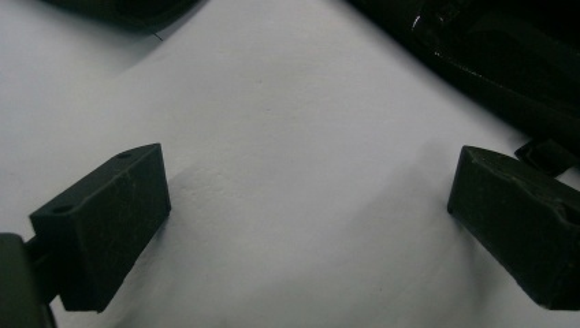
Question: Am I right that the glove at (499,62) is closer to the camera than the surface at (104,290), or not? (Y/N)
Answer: N

